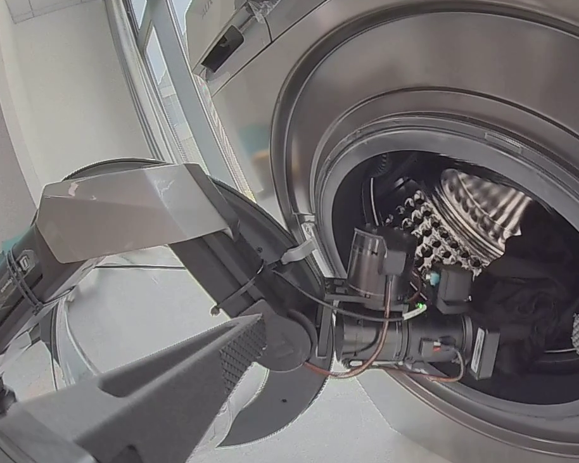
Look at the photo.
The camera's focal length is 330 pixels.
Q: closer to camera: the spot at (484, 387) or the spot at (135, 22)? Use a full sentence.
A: Of the spot at (484, 387) and the spot at (135, 22), the lower depth value goes to the spot at (484, 387).
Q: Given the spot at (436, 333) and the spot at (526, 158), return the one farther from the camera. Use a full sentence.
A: Looking at the spot at (436, 333) and the spot at (526, 158), the one further back is the spot at (436, 333).
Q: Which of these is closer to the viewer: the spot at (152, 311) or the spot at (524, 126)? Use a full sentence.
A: Of the spot at (152, 311) and the spot at (524, 126), the lower depth value goes to the spot at (524, 126).
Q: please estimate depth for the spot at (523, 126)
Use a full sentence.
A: In this image, the depth of the spot at (523, 126) is roughly 12.8 centimetres.
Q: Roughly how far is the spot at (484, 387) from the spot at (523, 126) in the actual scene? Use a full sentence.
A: The estimated distance from the spot at (523, 126) to the spot at (484, 387) is 30.7 centimetres.
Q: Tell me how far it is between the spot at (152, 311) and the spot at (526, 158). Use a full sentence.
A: The segment joining the spot at (152, 311) and the spot at (526, 158) has a length of 191.2 centimetres.
